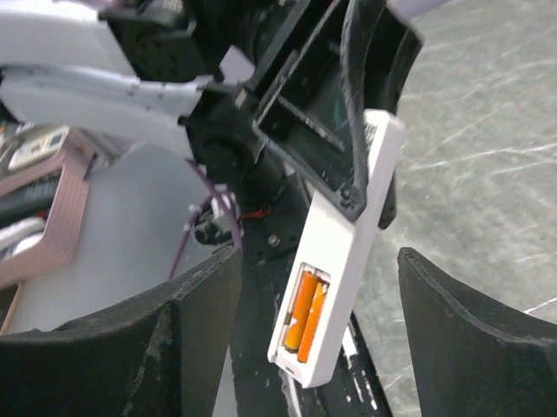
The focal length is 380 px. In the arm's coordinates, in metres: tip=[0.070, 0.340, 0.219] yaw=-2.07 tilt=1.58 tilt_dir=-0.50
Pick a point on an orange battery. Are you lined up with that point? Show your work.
Orange battery: at (316, 308)
Where the gripper would land, going straight down: (409, 391)
Gap right in the picture ≈ -0.021 m
Gap up in the picture ≈ 0.006 m
Picture right, in the arm's axes = (cos(yaw), sin(yaw)) = (cos(-2.07), sin(-2.07)) = (-0.479, -0.878)
Picture up, in the arm's axes = (-sin(yaw), cos(yaw)) = (0.878, -0.479)
Move = gap right × picture right + gap up × picture up = -0.021 × (-0.479, -0.878) + 0.006 × (0.878, -0.479) = (0.015, 0.016) m
Target = tip + move = (0.070, 0.340) + (0.015, 0.016) = (0.085, 0.356) m
Distance to move = √(0.015² + 0.016²) = 0.022 m
Lined up (within 0.02 m)? 0.022 ≥ 0.02, so no
